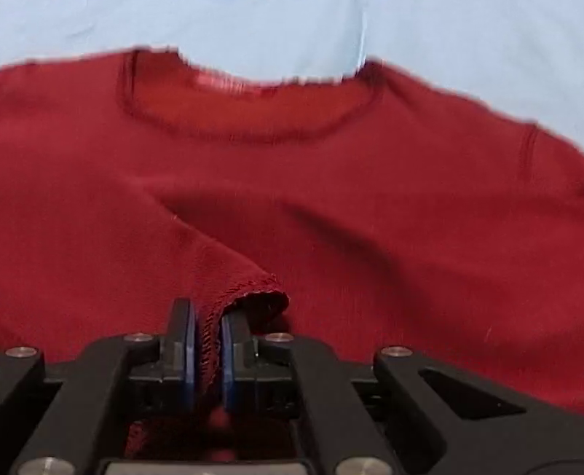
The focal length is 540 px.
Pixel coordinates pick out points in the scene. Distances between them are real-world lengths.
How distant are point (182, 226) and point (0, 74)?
0.293 meters

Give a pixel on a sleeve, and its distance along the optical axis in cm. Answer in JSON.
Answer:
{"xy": [54, 219], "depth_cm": 18.7}

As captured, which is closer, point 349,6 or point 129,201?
point 129,201

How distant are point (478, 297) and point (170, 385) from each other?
0.111m

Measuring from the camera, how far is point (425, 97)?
301 mm

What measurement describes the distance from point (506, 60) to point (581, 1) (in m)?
0.242

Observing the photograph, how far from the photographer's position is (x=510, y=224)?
20.4cm

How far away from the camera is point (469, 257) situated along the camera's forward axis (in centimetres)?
18.9

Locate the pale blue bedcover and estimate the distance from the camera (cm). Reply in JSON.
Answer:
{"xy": [527, 22], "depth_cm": 45.4}

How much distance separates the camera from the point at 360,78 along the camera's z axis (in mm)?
340

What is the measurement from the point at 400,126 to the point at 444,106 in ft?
0.100

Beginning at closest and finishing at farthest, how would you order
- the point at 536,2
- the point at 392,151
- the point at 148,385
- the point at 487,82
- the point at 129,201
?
the point at 148,385, the point at 129,201, the point at 392,151, the point at 487,82, the point at 536,2

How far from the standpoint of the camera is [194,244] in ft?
0.529

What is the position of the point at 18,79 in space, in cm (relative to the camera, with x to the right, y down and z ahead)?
(-20.0, -11.5, 34.9)

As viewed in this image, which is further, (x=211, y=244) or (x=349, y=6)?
(x=349, y=6)

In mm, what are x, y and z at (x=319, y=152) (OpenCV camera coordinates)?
(14, -43, 272)

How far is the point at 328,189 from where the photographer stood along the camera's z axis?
0.240m

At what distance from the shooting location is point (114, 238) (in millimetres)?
169

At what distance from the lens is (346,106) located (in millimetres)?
311
